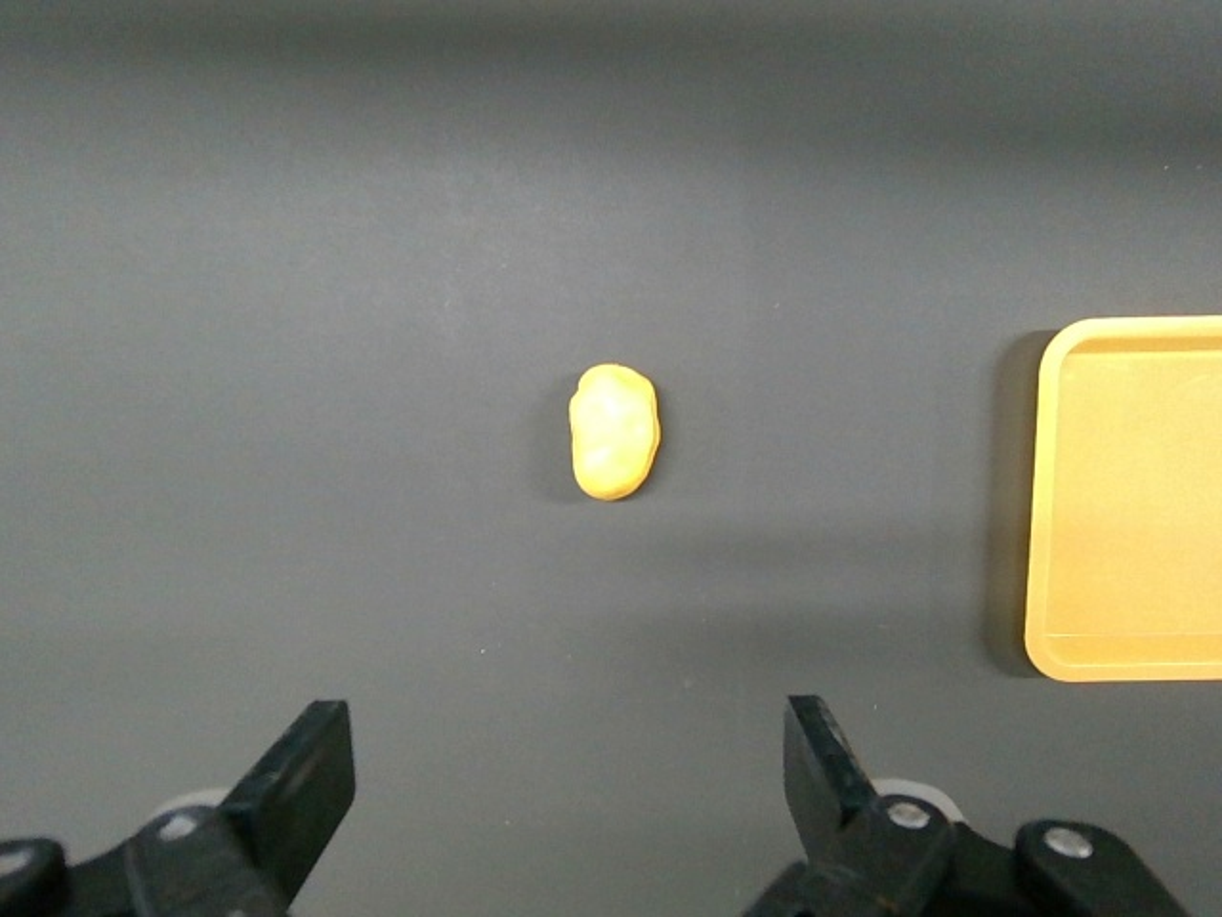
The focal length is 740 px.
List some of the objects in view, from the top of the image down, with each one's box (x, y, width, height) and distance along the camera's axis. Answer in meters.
- yellow plastic tray: [1025, 317, 197, 365]; 0.546 m
- yellow lump: [569, 365, 92, 136]; 0.497 m

